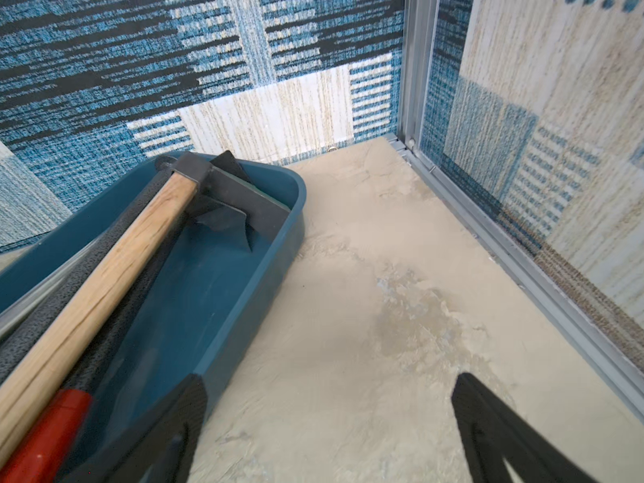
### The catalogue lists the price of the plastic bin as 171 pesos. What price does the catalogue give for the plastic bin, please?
171 pesos

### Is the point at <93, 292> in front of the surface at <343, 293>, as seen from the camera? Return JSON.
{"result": true}

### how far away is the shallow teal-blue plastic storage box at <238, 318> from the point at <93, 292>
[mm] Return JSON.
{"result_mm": 98}

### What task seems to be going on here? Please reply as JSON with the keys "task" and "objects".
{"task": "picking up or putting away hand tools in a bin", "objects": ["hand tools", "plastic bin"]}

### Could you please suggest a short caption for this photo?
Long-handled tools in a plastic bin

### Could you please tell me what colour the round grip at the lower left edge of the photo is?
The grip at the lower left is red.

